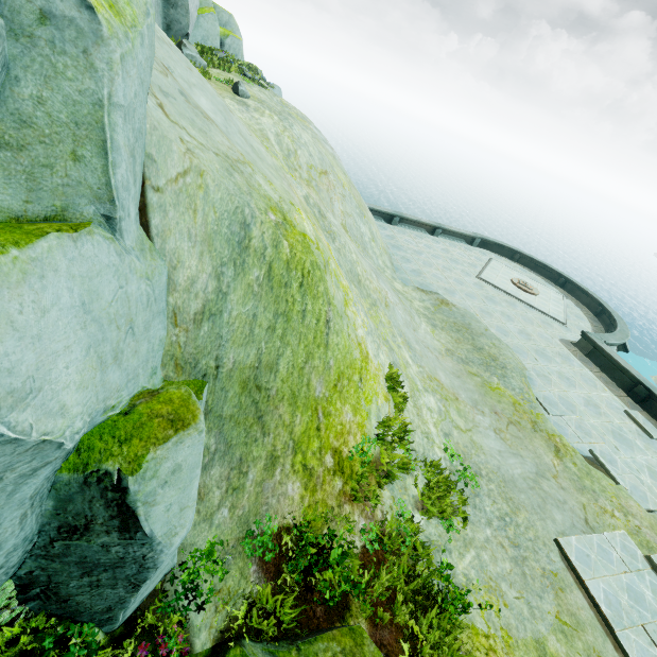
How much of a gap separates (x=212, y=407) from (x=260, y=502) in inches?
64.6

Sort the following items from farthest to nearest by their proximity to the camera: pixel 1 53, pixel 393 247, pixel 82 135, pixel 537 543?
1. pixel 393 247
2. pixel 537 543
3. pixel 82 135
4. pixel 1 53

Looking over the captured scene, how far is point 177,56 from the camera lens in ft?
16.8

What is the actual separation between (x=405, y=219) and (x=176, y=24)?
16.7m

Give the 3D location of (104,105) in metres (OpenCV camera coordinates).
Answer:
(-1.58, -1.57, 2.35)

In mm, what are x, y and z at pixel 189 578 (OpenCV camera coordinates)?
(-1726, 3099, 4219)

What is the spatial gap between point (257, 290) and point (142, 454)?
2.33m

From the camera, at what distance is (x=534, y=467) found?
9.43 m

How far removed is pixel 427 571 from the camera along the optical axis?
18.7 feet

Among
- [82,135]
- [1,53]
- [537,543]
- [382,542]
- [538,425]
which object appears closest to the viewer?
[1,53]

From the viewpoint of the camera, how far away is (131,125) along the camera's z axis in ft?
8.89

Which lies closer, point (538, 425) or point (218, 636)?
point (218, 636)

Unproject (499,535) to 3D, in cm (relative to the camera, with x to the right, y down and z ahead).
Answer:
(365, 442, 737)

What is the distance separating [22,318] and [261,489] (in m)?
3.96

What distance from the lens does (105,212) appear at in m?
2.52

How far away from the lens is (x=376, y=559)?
5.69 meters

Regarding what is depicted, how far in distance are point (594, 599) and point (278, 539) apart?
6732 millimetres

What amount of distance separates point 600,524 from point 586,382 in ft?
28.9

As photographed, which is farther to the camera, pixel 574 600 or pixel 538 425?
pixel 538 425

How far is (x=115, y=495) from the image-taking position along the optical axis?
264cm

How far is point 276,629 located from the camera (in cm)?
444

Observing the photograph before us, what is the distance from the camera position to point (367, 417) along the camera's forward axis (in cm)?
645

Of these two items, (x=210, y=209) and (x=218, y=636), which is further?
(x=218, y=636)
